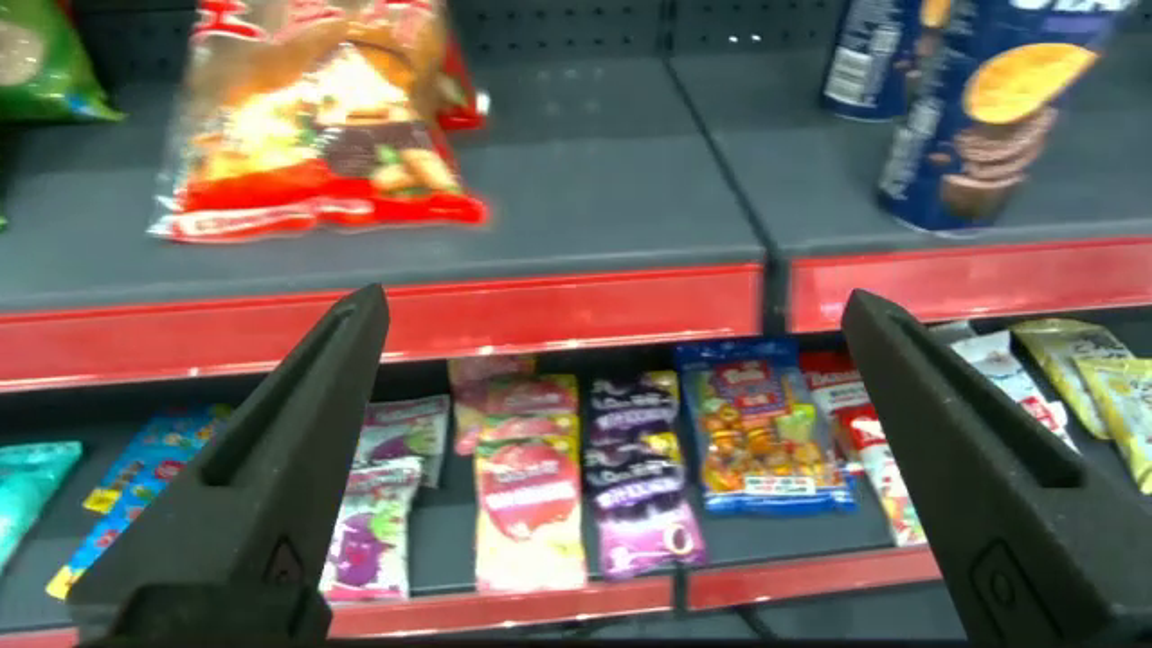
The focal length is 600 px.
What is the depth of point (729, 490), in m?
0.654
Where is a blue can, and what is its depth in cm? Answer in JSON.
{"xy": [1021, 47], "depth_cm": 26.3}
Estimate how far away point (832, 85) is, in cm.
43.8
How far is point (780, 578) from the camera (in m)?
0.640
